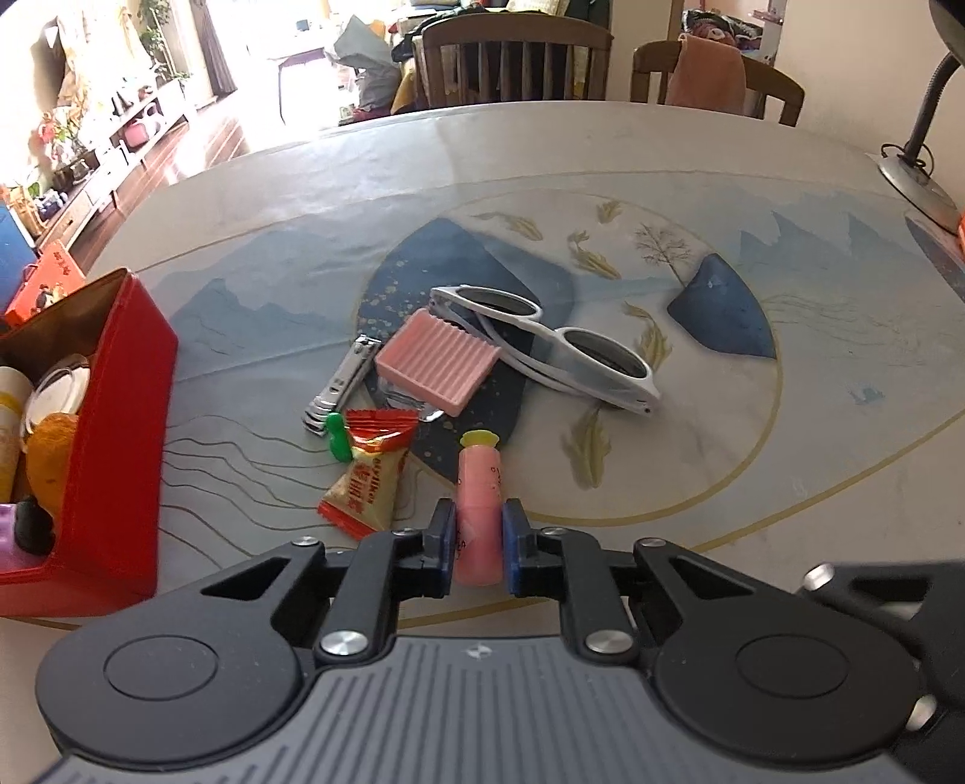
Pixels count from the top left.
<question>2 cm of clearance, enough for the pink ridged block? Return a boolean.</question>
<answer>False</answer>
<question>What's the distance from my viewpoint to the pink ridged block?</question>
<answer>19 cm.</answer>
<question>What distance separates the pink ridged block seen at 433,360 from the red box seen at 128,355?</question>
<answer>16 cm.</answer>
